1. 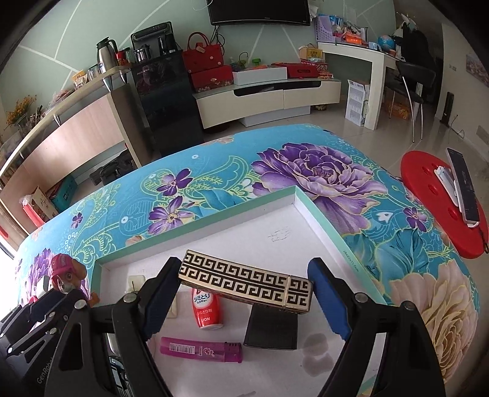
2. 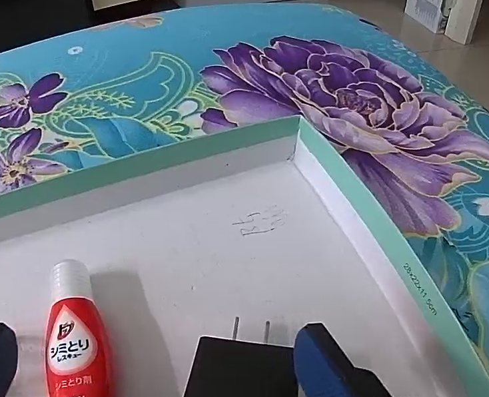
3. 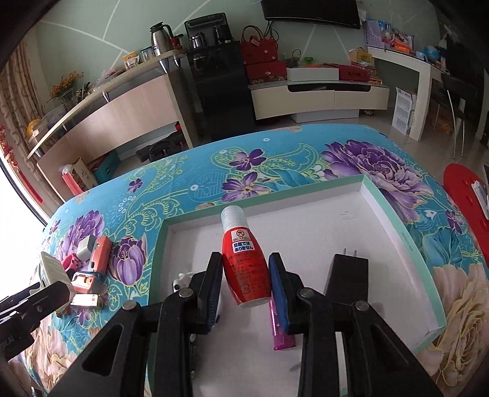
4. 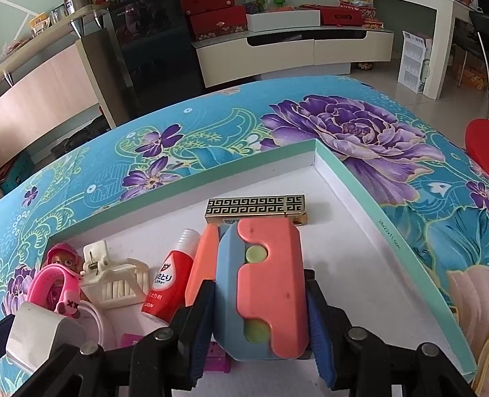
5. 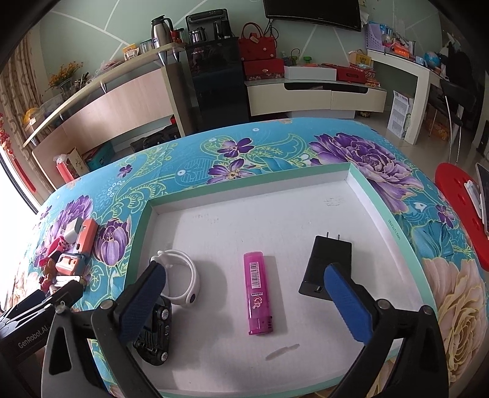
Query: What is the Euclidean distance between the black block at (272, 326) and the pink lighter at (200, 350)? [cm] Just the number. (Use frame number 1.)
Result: 7.0
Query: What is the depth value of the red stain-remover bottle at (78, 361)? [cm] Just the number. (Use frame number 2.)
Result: 13.5
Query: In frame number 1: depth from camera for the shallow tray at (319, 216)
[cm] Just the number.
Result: 20.0
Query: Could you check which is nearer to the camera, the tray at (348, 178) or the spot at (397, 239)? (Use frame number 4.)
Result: spot at (397, 239)
